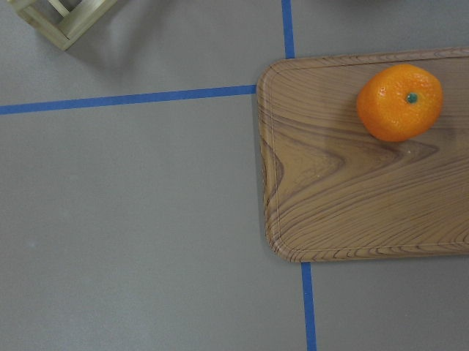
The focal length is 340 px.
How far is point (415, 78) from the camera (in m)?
0.30
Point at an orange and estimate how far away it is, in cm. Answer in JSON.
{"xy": [399, 101], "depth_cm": 30.2}
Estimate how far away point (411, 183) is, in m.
0.35
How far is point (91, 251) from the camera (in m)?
0.38
